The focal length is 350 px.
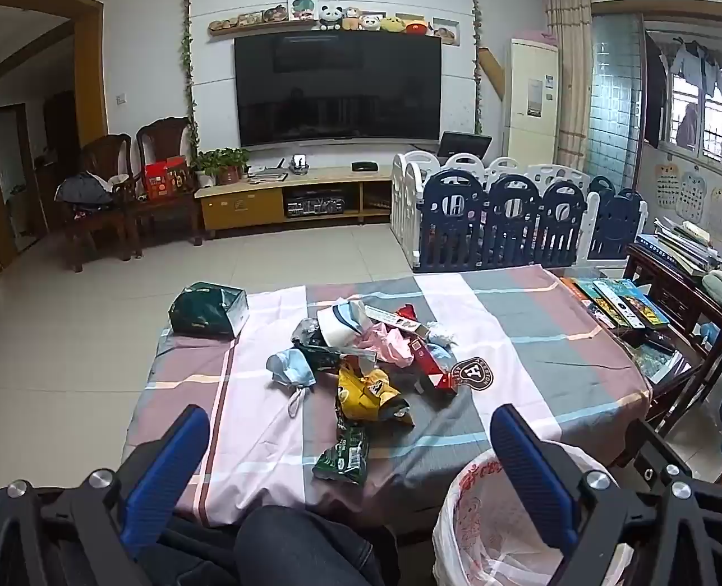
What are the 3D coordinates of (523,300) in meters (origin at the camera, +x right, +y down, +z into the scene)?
(0.408, 0.014, 0.797)

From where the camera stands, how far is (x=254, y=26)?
2.019 m

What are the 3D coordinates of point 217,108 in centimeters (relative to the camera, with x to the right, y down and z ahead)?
(-114.5, -152.7, 235.6)

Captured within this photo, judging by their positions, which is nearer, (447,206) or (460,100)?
(447,206)

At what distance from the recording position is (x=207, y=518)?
0.345 m

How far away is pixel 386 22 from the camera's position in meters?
2.150

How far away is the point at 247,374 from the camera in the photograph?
0.578 meters

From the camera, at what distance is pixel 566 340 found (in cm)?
65.1

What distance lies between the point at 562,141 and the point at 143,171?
3597mm

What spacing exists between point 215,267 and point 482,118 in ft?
8.603

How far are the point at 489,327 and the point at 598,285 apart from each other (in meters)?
0.393

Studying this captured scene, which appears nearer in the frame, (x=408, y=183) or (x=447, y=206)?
(x=447, y=206)

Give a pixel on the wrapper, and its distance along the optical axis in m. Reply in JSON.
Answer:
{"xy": [362, 393], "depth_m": 0.438}

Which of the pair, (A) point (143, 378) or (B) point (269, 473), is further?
(A) point (143, 378)

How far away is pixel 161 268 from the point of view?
2126 millimetres

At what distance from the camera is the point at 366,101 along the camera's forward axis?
2.518 metres

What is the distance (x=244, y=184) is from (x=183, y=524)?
7.955 ft

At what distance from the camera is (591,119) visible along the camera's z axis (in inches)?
93.48
